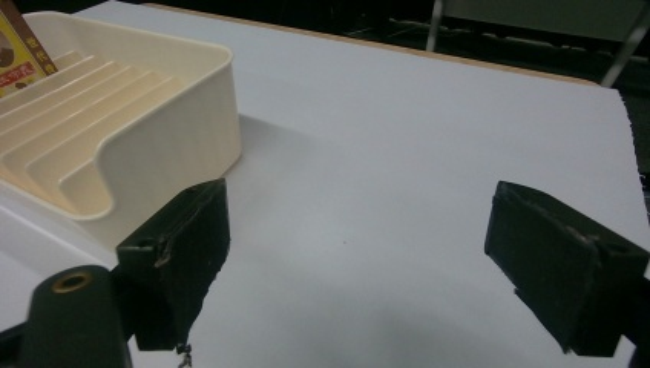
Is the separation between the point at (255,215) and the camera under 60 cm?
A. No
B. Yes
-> B. Yes
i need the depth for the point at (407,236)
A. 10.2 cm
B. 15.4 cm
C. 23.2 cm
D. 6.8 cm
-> C. 23.2 cm
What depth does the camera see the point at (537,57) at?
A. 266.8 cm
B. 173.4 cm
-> B. 173.4 cm
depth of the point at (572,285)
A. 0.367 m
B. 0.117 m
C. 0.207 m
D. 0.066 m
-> D. 0.066 m
